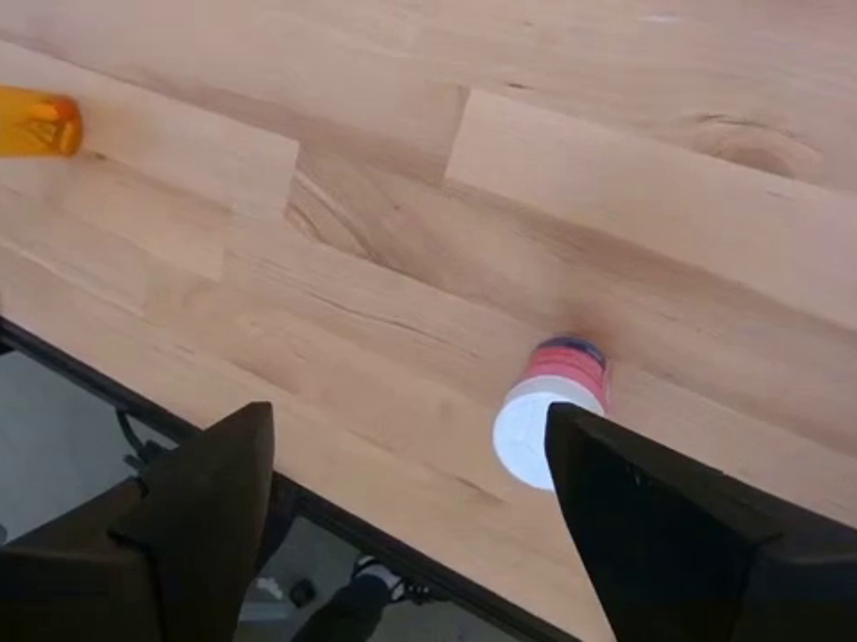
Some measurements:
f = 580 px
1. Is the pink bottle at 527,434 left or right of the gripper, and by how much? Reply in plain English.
Estimate: 1.9 in to the right.
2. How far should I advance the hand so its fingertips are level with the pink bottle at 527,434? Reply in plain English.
3.2 in forward.
